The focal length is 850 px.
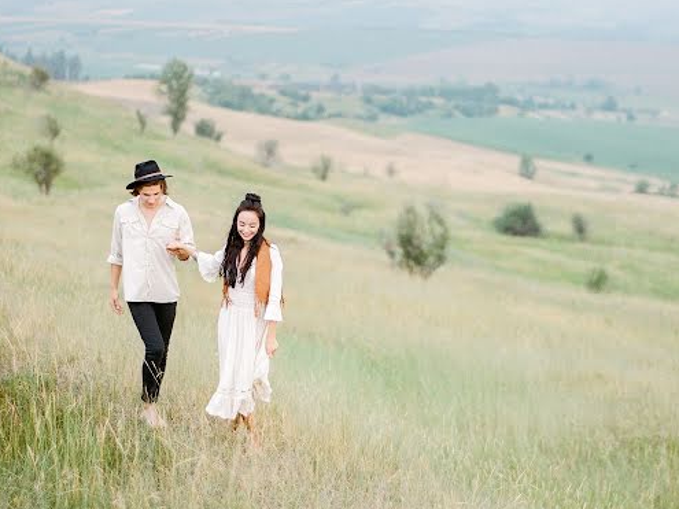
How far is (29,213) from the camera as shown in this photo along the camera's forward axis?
2677 cm

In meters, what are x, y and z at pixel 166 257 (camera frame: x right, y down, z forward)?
(-1.53, 0.02, 7.57)

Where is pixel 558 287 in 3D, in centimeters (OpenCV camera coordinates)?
(1041, 156, 4006)

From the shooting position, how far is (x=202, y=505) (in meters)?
5.32

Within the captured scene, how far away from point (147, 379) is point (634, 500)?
5.09 m

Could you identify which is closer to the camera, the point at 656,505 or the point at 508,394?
the point at 656,505

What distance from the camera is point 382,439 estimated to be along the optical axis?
24.6 feet

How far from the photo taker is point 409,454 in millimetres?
7420

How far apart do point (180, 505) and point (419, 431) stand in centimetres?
394

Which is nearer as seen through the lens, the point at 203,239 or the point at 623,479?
the point at 623,479

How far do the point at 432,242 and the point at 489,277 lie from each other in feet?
17.8

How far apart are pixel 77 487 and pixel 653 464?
7134 mm

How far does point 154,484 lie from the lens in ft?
18.2

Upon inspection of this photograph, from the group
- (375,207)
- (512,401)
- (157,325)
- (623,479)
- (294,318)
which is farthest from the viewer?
(375,207)

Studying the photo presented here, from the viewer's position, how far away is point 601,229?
76.4m

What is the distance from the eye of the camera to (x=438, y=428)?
9.91 m

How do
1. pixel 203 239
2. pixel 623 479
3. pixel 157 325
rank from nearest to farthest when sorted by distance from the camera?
pixel 157 325 < pixel 623 479 < pixel 203 239

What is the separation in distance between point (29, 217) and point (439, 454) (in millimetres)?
20233

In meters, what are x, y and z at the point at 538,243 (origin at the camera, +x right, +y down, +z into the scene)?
(15.53, -0.86, 65.85)

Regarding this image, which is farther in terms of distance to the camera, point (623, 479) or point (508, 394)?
point (508, 394)

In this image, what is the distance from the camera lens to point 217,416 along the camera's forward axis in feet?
23.6

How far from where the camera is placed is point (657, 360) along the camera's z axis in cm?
1807

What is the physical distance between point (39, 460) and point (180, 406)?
1.63m
